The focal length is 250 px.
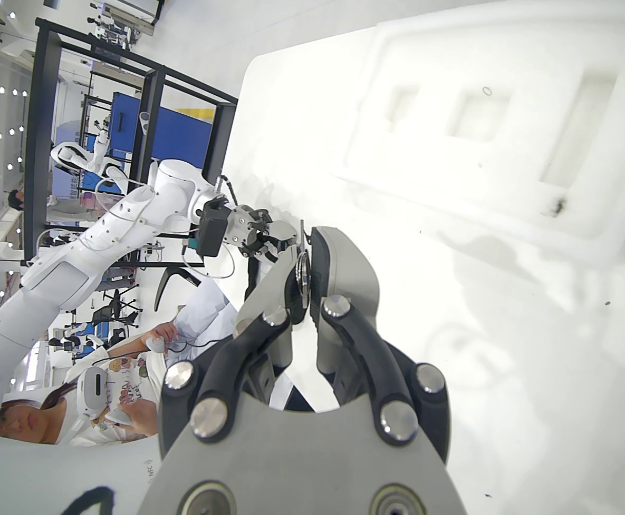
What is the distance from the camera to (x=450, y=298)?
0.282m

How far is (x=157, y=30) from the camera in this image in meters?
3.897

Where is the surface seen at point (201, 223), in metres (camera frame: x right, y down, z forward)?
(-0.161, -0.049, 0.361)

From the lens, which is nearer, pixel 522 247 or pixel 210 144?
pixel 522 247

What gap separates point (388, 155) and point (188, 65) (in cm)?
350.7

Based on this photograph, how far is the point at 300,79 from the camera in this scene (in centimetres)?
46.4

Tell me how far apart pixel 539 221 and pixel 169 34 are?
5161mm

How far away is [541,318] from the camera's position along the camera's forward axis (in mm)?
222

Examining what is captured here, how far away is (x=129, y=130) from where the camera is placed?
1.669 m

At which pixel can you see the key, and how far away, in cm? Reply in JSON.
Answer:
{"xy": [301, 273], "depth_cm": 11.5}

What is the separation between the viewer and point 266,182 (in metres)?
0.544

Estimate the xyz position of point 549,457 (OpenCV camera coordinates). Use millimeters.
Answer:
(218, 186, 212)

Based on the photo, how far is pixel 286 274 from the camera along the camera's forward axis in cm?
10.9

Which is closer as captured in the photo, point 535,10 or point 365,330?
point 365,330

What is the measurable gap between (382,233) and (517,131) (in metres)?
0.180

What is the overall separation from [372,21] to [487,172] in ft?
4.039

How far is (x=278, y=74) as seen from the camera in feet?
1.691

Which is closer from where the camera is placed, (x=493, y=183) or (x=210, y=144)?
(x=493, y=183)
